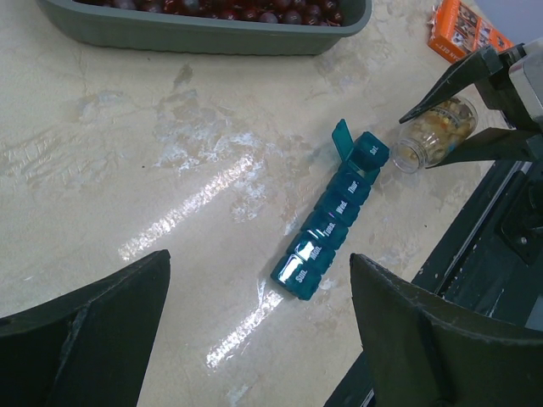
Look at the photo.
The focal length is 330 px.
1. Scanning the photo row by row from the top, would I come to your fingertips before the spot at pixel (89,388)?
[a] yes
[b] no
a
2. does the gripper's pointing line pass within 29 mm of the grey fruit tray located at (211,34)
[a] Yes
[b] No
b
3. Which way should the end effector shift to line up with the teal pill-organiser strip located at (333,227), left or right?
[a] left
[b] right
b
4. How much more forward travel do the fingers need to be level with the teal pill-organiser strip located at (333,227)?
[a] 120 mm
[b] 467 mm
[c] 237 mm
a
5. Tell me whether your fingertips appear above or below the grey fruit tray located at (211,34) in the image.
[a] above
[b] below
b
